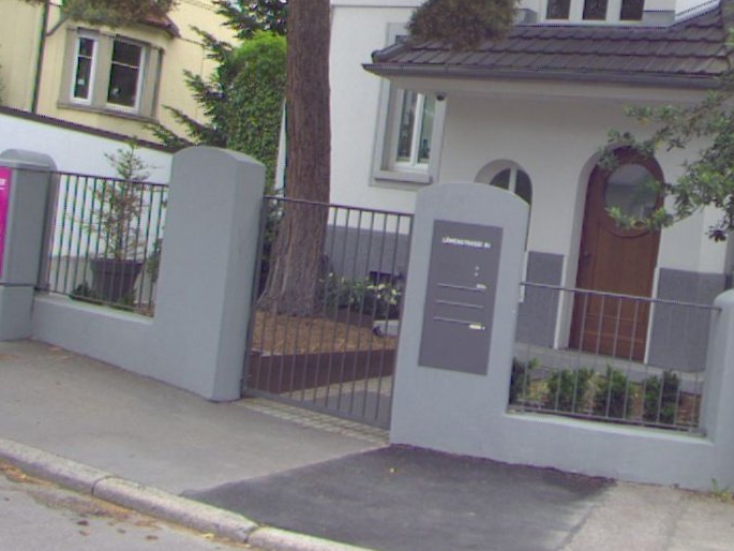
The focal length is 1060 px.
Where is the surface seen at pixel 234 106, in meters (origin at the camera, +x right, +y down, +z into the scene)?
(-2.70, -3.42, 22.76)

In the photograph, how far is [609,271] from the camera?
38.8 ft

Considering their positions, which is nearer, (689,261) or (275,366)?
(275,366)

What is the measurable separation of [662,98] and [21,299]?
6242mm

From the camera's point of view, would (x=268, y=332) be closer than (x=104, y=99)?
Yes

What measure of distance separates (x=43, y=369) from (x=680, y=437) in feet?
15.8

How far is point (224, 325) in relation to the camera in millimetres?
8115

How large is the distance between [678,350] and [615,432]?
416cm

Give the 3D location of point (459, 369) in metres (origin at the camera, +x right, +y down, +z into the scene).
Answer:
(0.64, 0.60, 7.13)

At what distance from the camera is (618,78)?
34.4 ft

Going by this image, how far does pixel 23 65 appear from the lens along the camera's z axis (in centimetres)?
2634

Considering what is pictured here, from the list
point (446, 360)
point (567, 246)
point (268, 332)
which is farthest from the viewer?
point (567, 246)

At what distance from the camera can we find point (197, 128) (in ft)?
88.6

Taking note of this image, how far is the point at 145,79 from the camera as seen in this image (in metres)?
28.3

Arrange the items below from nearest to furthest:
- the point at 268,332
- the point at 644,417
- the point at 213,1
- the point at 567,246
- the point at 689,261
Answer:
the point at 644,417
the point at 268,332
the point at 689,261
the point at 567,246
the point at 213,1

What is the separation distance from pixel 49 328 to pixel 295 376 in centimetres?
210

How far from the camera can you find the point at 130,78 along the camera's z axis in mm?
30917

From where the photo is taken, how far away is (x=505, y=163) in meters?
12.4

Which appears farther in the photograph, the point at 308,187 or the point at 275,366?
the point at 308,187

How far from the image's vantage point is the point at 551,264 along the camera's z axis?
11.9 metres

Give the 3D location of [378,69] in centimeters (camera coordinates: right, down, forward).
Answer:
(16, -230, 1227)

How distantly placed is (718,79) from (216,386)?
5592 millimetres

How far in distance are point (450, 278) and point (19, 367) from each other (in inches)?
138
